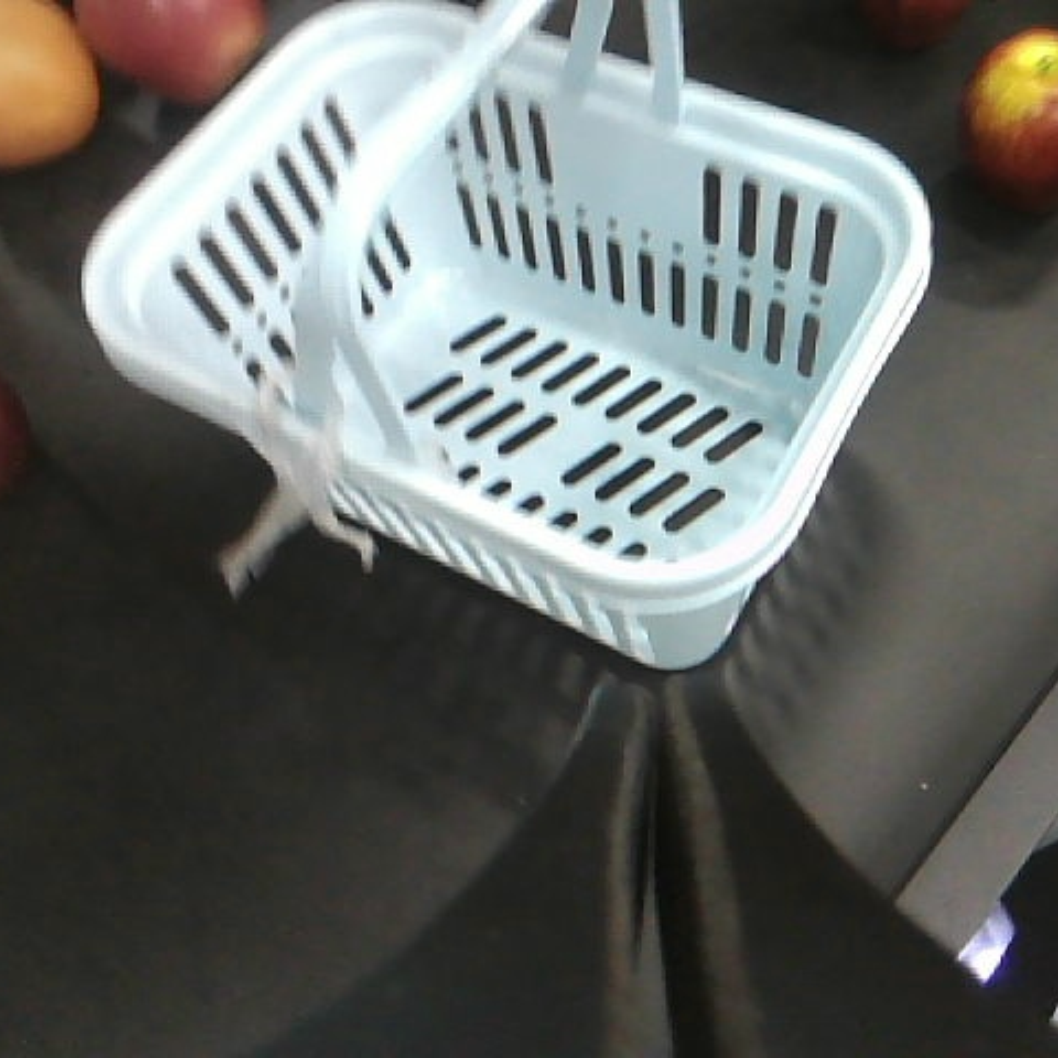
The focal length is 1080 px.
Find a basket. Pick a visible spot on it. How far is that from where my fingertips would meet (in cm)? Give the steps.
Where the fingertips would meet: pixel (659, 754), depth ≈ 12.0 cm
Basket: pixel (702, 598), depth ≈ 32.6 cm
Forward = object depth - fingertip depth = 32.6 - 12.0 = 20.6 cm
Right of the fingertips ≈ 1.3 cm
Down from the fingertips ≈ 0.4 cm
Total distance = sqrt(forward^2 + right^2 + down^2) = sqrt(20.6^2 + 1.3^2 + 0.4^2) = 20.6 cm
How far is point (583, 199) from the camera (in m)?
0.463
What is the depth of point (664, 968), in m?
0.106
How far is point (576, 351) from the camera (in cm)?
52.0
